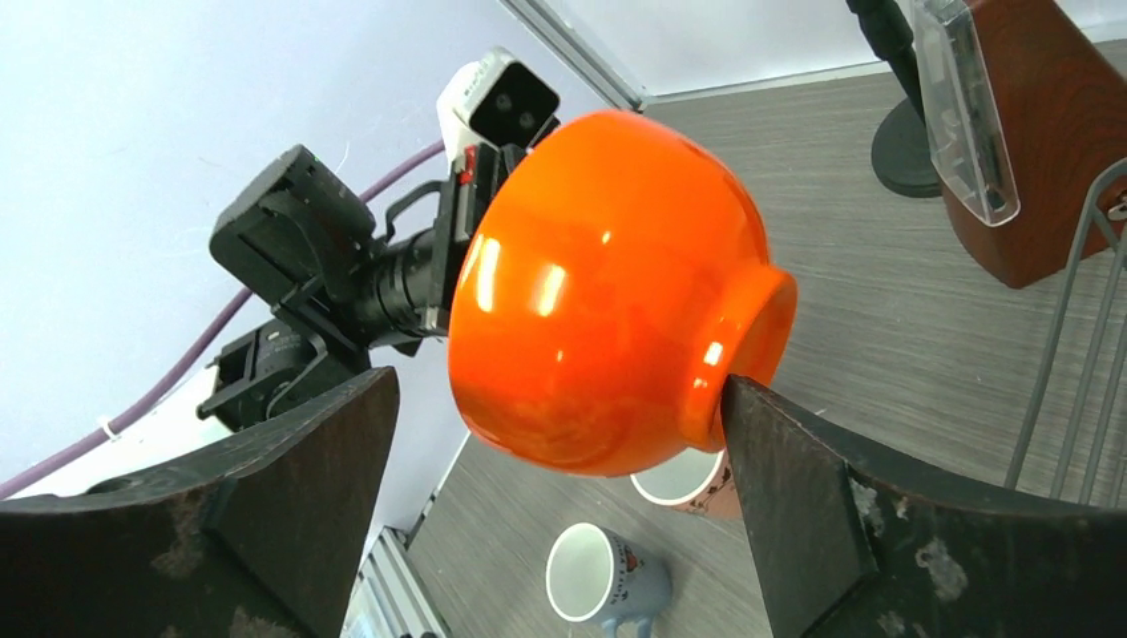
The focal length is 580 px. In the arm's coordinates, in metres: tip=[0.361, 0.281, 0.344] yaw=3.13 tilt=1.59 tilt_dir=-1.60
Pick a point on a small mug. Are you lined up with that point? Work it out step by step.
Small mug: at (608, 585)
Where the gripper would land if it went straight down: (554, 385)
Gap right in the image ~ -0.184 m, ignoring height (the point only appears right of the landing spot because of the viewpoint)
Gap up in the image ~ 0.038 m, ignoring height (the point only appears below the landing spot because of the viewpoint)
Image right, in the arm's axes = (cos(yaw), sin(yaw)) = (cos(3.13), sin(3.13)) = (-1.000, 0.012)
Image up, in the arm's axes = (-sin(yaw), cos(yaw)) = (-0.012, -1.000)
Move = gap right * image right + gap up * image up = -0.184 * (-1.000, 0.012) + 0.038 * (-0.012, -1.000) = (0.184, -0.040) m
New position = tip + move = (0.361, 0.281) + (0.184, -0.040) = (0.545, 0.241) m
Length of the move = sqrt(0.184**2 + (-0.040)**2) = 0.188 m
Lined up (within 0.02 m)? 0.188 >= 0.02, so no
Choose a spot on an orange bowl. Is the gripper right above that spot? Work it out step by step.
Orange bowl: at (623, 298)
Where the gripper would land if it went straight down: (554, 385)
Gap right in the image ~ 0.029 m
Gap up in the image ~ 0.008 m
Image right, in the arm's axes = (cos(yaw), sin(yaw)) = (cos(3.13), sin(3.13)) = (-1.000, 0.012)
Image up, in the arm's axes = (-sin(yaw), cos(yaw)) = (-0.012, -1.000)
Move = gap right * image right + gap up * image up = 0.029 * (-1.000, 0.012) + 0.008 * (-0.012, -1.000) = (-0.029, -0.008) m
New position = tip + move = (0.361, 0.281) + (-0.029, -0.008) = (0.332, 0.273) m
Length of the move = sqrt((-0.029)**2 + (-0.008)**2) = 0.030 m
Lined up (within 0.02 m)? 0.030 >= 0.02, so no
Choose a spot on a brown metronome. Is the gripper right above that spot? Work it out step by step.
Brown metronome: at (1022, 89)
Where the gripper would land if it went straight down: (554, 385)
Gap right in the image ~ 0.156 m
Gap up in the image ~ 0.189 m
Image right, in the arm's axes = (cos(yaw), sin(yaw)) = (cos(3.13), sin(3.13)) = (-1.000, 0.012)
Image up, in the arm's axes = (-sin(yaw), cos(yaw)) = (-0.012, -1.000)
Move = gap right * image right + gap up * image up = 0.156 * (-1.000, 0.012) + 0.189 * (-0.012, -1.000) = (-0.158, -0.187) m
New position = tip + move = (0.361, 0.281) + (-0.158, -0.187) = (0.203, 0.094) m
Length of the move = sqrt((-0.158)**2 + (-0.187)**2) = 0.245 m
Lined up (within 0.02 m)? 0.245 >= 0.02, so no
